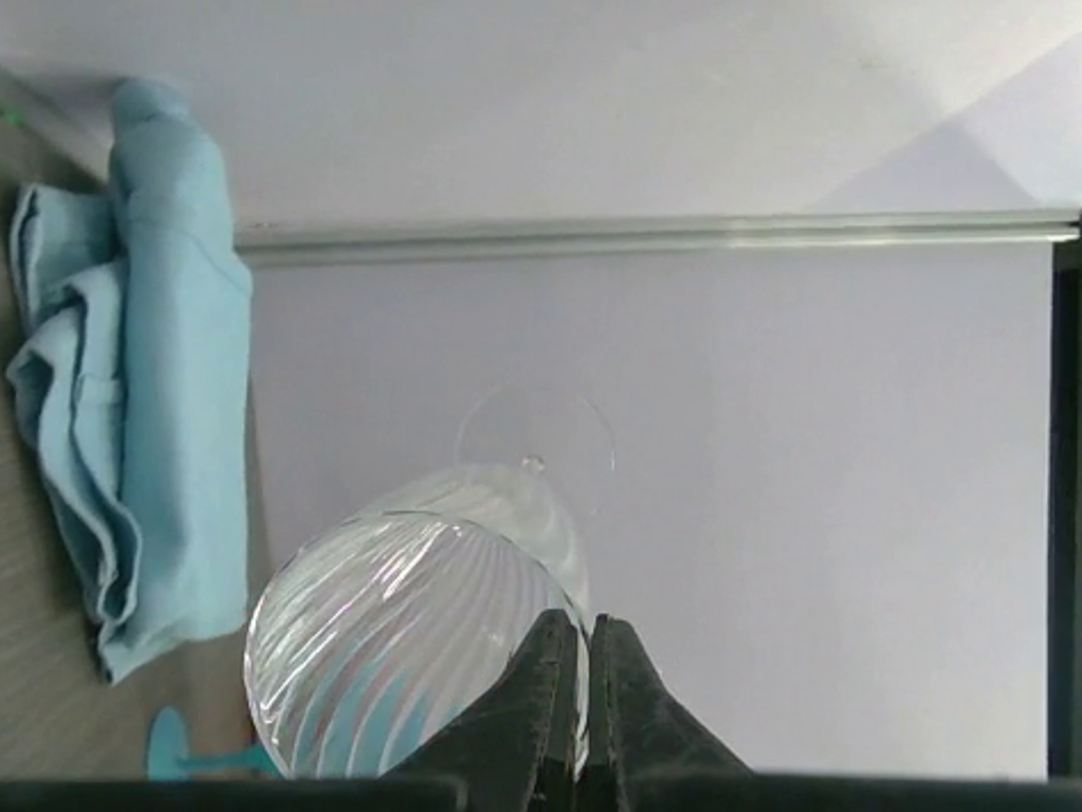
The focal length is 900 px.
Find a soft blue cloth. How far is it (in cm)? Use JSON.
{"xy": [128, 370], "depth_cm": 47.0}
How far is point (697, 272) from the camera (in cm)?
100.7
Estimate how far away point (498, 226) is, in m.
0.935
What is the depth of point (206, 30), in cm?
42.8
